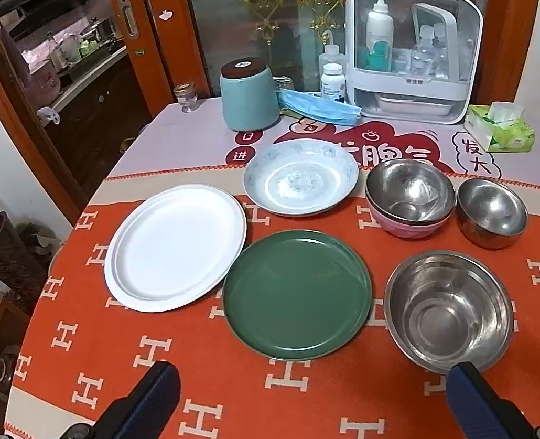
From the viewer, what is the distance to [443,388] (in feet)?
0.861

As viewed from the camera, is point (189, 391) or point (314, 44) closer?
point (189, 391)

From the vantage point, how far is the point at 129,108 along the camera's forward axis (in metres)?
1.660

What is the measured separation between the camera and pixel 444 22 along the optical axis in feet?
1.378

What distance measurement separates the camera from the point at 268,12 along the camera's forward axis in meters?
0.635

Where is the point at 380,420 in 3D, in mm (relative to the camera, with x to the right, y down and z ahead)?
(106, 195, 256)

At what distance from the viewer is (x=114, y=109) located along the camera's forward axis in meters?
1.532

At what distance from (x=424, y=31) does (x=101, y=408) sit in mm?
775

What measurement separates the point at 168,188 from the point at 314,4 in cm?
49.6

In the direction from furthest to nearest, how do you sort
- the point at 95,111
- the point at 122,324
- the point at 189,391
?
the point at 95,111
the point at 122,324
the point at 189,391

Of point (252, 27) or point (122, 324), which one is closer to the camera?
point (122, 324)

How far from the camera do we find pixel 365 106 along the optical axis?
23.66 inches

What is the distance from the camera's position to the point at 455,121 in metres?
0.566

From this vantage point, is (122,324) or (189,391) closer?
(189,391)

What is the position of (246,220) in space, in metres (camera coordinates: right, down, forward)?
(-0.034, 0.001, 0.465)

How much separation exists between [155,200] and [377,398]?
43.1cm

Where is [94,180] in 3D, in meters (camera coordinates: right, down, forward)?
(-0.887, -0.225, 1.451)

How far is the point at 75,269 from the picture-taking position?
1.514ft

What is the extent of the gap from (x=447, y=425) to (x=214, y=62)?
856 millimetres

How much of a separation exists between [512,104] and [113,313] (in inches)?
30.74

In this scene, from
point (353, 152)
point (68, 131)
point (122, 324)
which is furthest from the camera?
point (68, 131)

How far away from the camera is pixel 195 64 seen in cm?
73.8

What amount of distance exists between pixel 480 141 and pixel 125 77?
1.736 metres
